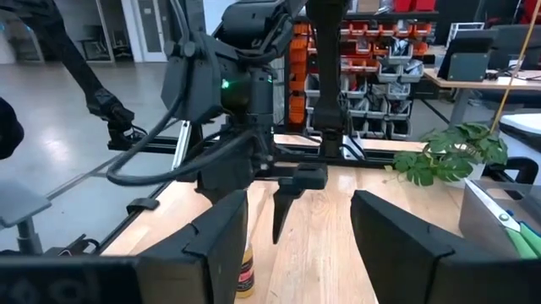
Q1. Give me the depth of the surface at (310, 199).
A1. 559 mm

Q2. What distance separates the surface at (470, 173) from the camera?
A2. 524 mm

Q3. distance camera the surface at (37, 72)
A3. 5282 mm

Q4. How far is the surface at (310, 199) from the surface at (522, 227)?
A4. 324 mm

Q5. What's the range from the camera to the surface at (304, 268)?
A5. 405 mm

